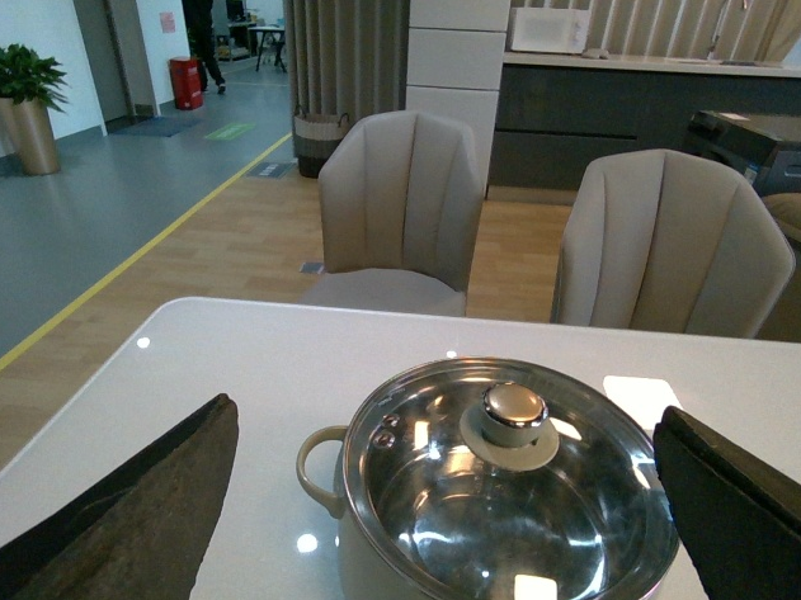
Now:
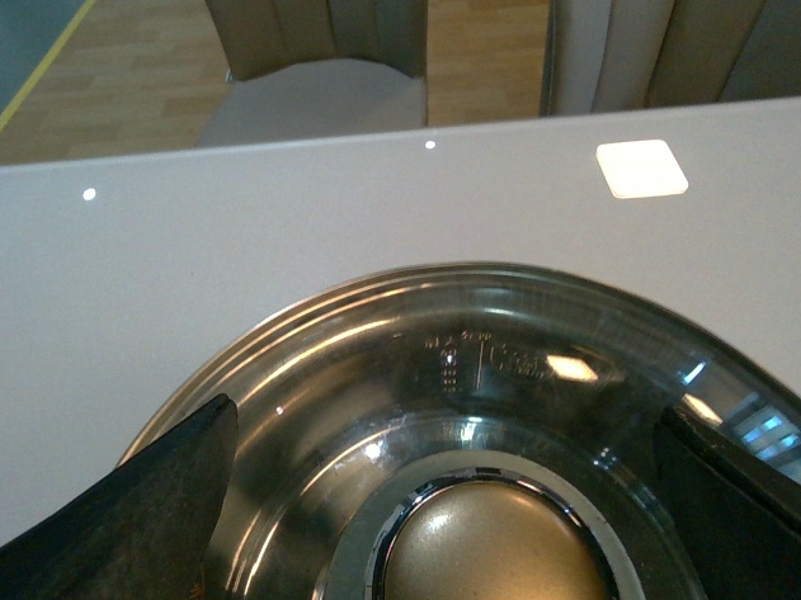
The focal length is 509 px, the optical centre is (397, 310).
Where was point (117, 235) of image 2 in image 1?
[279, 347]
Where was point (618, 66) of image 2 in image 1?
[606, 305]
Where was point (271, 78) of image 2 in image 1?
[351, 274]
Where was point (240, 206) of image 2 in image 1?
[356, 343]
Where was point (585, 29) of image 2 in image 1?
[583, 278]
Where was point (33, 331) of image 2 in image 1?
[227, 390]
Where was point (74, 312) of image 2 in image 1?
[252, 384]
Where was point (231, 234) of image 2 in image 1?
[350, 357]
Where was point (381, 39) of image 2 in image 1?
[438, 262]
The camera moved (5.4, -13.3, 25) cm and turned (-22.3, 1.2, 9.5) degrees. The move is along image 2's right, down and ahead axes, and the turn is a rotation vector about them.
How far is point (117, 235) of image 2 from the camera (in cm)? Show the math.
Match in image 1: (279, 347)
Lens distortion: small
Corrected for the turn = (279, 347) rotated by (22.3, -1.2, -9.5) degrees = (254, 165)
Shift in x = 254 − 117 = 137 px
Pixels from centre = 254 − 397 = -143 px
Depth = (focal length × move right − pixels from centre × move ahead) ÷ shift = (509 × 5.4 − (-143) × 25) ÷ 137 = (2748.6 − (-3575)) ÷ 137 = 6323.6 ÷ 137 = 46.2 cm
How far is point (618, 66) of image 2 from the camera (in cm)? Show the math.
Match in image 1: (606, 305)
Lens distortion: small
Corrected for the turn = (606, 305) rotated by (22.3, -1.2, -9.5) degrees = (592, 59)
Shift in x = 592 − 618 = -26 px
Pixels from centre = 592 − 397 = 195 px
Depth = (focal length × move right − pixels from centre × move ahead) ÷ shift = (509 × 5.4 − 195 × 25) ÷ (-26) = (2748.6 − 4875) ÷ (-26) = -2126.4 ÷ (-26) = 81.8 cm
